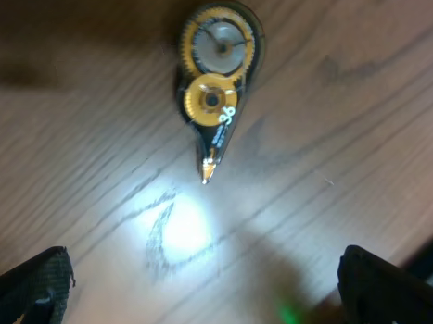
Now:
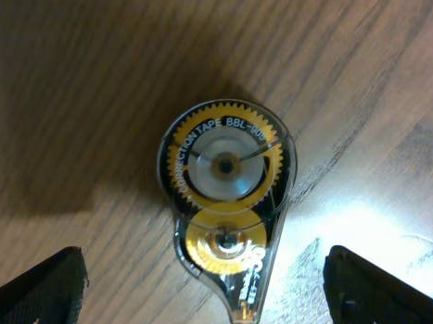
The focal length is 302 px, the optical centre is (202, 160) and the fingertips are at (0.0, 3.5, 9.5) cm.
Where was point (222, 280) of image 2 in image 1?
[202, 129]
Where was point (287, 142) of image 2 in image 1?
[260, 41]
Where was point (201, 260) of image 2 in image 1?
[192, 112]
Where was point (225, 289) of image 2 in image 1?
[203, 134]
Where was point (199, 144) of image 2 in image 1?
[210, 29]
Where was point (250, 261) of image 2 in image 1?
[224, 116]
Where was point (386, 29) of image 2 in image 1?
out of view
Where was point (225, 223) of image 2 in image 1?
[215, 85]
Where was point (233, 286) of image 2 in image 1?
[209, 134]
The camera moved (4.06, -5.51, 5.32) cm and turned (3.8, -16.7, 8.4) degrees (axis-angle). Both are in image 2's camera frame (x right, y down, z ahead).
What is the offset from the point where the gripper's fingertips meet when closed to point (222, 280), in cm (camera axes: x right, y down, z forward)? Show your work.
Same point in image 1: (202, 129)
Lens distortion: small
With the camera's turn undone = (202, 129) rotated by (-3.8, 16.7, -8.4) degrees = (289, 142)
Shift in y = 142 − 280 = -138 px
Pixels from centre = 142 − 160 = -18 px
Depth = (focal length × move down − pixels from centre × move ahead) ÷ shift = (302 × (-5.51) − (-18) × 5.32) ÷ (-138) = (-1664.02 − (-95.76)) ÷ (-138) = -1568.26 ÷ (-138) = 11.4 cm
Right of the camera = (x − centre x) × depth ÷ focal length = (222 − 202) × 11.4 ÷ 302 = 0.8 cm
Down from the camera = (y − centre y) × depth ÷ focal length = (280 − 160) × 11.4 ÷ 302 = 4.5 cm
Offset = (right, down, depth) − fingertips = (0.8, 4.5, 11.4) − (0.0, 3.5, 9.5) = (0.8, 1.0, 1.9) cm
Between the fingers? maybe
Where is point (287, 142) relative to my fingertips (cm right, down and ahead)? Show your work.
Same point in image 1: (260, 41)
Lens distortion: small
With the camera's turn undone = (260, 41) rotated by (-3.8, 16.7, -8.4) degrees = (338, 39)
Shift in y = 39 − 142 = -103 px
Pixels from centre = 39 − 160 = -121 px
Depth = (focal length × move down − pixels from centre × move ahead) ÷ shift = (302 × (-5.51) − (-121) × 5.32) ÷ (-103) = (-1664.02 − (-643.72)) ÷ (-103) = -1020.3 ÷ (-103) = 9.9 cm
Right of the camera = (x − centre x) × depth ÷ focal length = (287 − 202) × 9.9 ÷ 302 = 2.8 cm
Down from the camera = (y − centre y) × depth ÷ focal length = (142 − 160) × 9.9 ÷ 302 = -0.6 cm
Offset = (right, down, depth) − fingertips = (2.8, -0.6, 9.9) − (0.0, 3.5, 9.5) = (2.8, -4.1, 0.4) cm
Between the fingers? no
